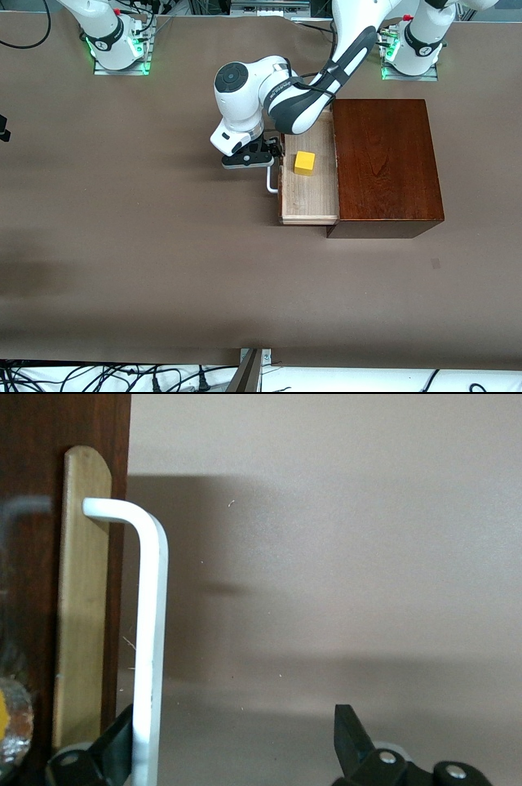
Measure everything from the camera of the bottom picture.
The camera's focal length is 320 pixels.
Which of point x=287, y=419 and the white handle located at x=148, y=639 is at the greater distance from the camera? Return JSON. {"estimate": "point x=287, y=419"}
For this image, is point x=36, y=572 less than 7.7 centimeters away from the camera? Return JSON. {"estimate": false}
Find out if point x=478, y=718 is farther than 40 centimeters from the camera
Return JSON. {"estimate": false}
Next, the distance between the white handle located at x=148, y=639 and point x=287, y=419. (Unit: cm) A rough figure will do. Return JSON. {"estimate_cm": 22}
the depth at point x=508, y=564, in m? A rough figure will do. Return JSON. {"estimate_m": 0.24}
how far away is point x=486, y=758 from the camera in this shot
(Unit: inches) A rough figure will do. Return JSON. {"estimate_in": 10}
